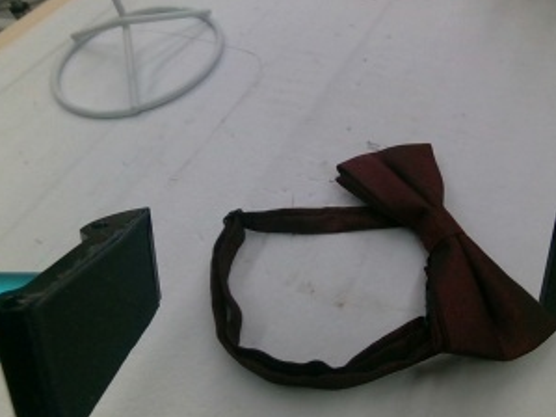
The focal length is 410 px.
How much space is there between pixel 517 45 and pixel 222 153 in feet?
0.717

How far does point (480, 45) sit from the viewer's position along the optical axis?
275mm

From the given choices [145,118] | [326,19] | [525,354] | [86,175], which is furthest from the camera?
[326,19]

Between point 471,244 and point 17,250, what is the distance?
0.792ft

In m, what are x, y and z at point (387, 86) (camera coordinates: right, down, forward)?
(0.074, -0.082, 0.266)

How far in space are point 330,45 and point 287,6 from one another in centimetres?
7.0

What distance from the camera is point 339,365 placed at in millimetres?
174

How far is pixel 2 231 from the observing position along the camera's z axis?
0.249 meters

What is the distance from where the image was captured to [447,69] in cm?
26.6

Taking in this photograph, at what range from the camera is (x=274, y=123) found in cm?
26.3

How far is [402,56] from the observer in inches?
11.06

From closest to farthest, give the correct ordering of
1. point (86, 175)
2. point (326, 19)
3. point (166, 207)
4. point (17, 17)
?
point (166, 207), point (86, 175), point (326, 19), point (17, 17)

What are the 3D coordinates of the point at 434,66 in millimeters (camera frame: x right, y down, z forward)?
(109, -99, 271)

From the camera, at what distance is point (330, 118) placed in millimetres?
258

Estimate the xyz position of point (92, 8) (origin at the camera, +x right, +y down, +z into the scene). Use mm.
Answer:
(-173, -188, 388)

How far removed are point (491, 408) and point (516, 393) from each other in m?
0.012

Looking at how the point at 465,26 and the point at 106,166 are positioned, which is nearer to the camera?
the point at 106,166

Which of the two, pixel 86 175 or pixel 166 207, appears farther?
pixel 86 175

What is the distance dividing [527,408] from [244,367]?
0.381 ft

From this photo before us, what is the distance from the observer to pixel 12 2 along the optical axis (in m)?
1.088

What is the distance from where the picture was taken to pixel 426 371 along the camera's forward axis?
0.544 ft

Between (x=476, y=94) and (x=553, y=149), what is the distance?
0.060 m

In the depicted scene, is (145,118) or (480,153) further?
(145,118)
